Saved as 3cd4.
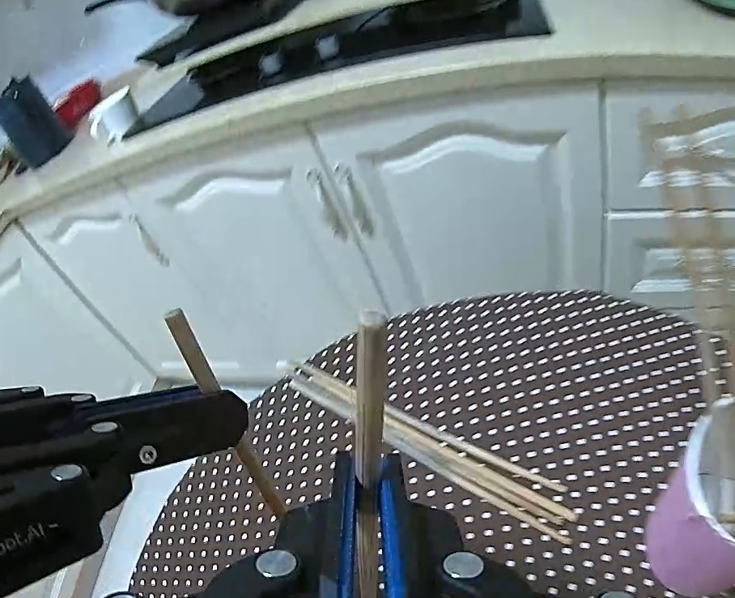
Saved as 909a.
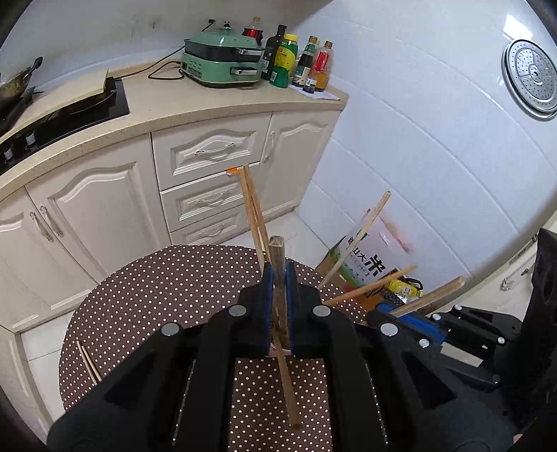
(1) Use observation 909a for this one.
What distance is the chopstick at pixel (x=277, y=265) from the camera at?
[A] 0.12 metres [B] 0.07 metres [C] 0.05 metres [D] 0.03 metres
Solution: [A] 0.12 metres
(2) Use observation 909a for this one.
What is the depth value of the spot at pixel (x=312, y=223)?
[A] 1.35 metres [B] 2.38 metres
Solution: [A] 1.35 metres
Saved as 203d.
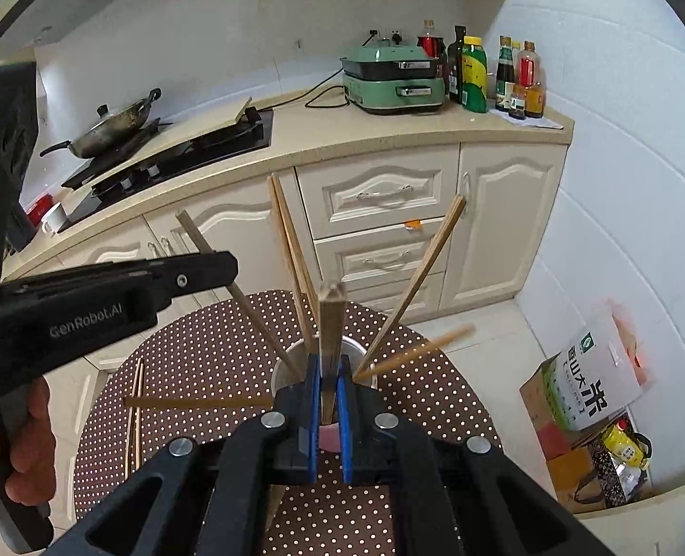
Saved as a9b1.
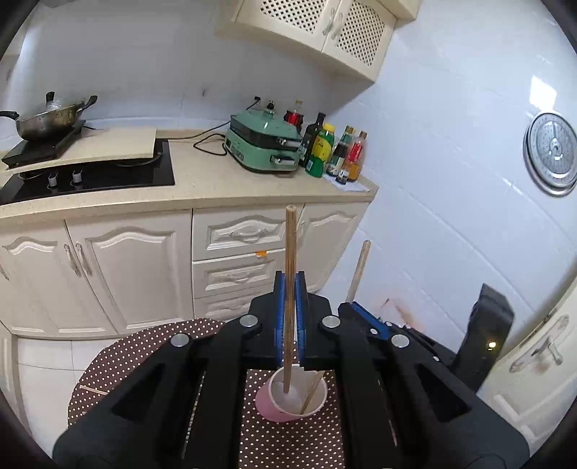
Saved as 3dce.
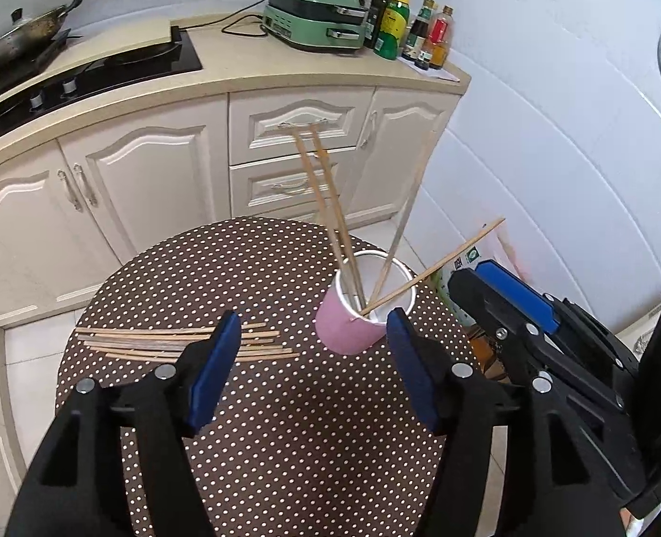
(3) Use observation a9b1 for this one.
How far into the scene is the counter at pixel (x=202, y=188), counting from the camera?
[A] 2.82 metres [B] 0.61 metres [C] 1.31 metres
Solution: [B] 0.61 metres
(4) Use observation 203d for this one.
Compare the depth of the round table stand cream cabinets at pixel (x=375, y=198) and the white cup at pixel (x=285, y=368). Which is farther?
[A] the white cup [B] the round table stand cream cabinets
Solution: [B] the round table stand cream cabinets
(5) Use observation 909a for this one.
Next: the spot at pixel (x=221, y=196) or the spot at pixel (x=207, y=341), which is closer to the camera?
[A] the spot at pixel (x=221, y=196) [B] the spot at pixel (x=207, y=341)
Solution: [B] the spot at pixel (x=207, y=341)
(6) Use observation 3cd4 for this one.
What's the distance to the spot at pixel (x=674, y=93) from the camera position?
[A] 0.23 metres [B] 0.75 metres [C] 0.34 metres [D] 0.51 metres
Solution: [D] 0.51 metres
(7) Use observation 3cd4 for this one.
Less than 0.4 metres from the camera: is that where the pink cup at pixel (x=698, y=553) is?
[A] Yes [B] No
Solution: [A] Yes
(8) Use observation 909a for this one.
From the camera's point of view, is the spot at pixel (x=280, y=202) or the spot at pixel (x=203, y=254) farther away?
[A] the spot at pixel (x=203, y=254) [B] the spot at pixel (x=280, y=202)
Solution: [B] the spot at pixel (x=280, y=202)
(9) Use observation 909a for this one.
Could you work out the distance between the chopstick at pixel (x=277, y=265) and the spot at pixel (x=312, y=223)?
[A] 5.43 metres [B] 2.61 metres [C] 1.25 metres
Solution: [C] 1.25 metres
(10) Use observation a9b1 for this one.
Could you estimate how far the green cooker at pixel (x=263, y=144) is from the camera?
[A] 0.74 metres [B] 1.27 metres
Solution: [A] 0.74 metres
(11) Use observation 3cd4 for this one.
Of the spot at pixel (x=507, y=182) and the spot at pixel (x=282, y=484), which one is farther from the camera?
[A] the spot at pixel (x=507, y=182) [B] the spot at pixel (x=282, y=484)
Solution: [A] the spot at pixel (x=507, y=182)
